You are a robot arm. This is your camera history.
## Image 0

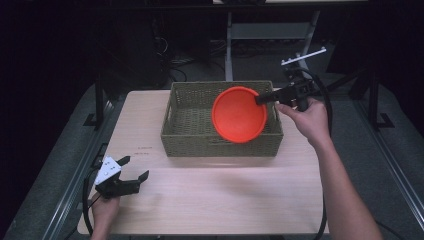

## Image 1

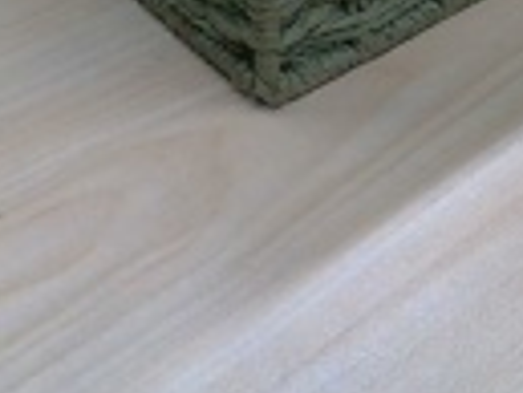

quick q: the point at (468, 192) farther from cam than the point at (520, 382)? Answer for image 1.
Yes

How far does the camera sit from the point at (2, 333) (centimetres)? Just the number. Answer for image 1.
18.6

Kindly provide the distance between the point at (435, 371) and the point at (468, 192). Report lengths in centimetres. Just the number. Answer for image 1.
4.8

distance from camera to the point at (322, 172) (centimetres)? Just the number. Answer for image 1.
21.5

